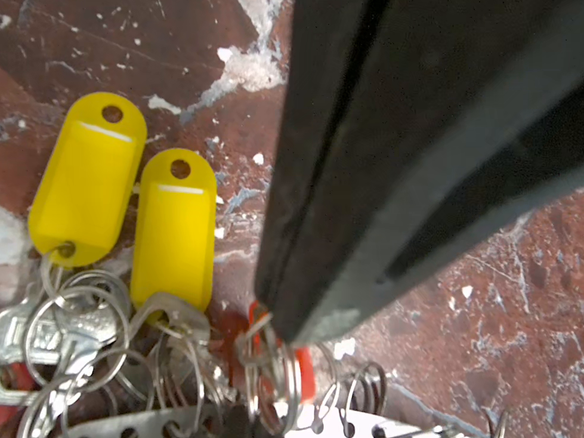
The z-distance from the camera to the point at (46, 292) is 9.5 cm.
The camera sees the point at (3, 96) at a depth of 10.3 cm.
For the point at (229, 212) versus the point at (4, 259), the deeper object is the point at (229, 212).
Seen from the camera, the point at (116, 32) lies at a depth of 12.0 cm.
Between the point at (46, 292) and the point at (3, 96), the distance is 5.3 cm.
